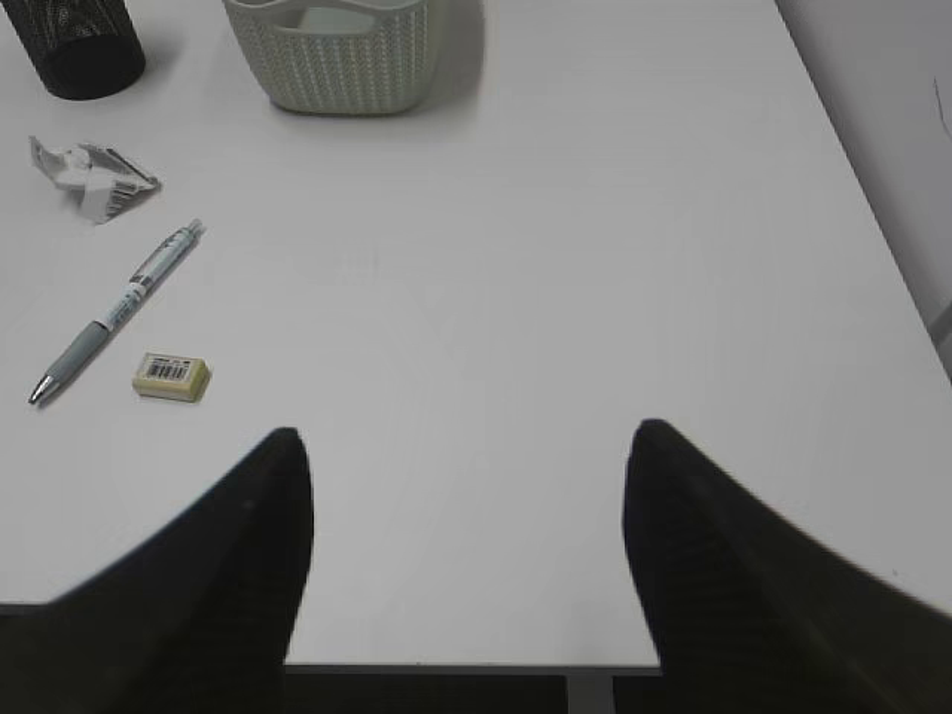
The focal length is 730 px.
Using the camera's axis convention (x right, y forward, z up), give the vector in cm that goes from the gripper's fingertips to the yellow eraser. (-16.3, 26.6, 0.1)
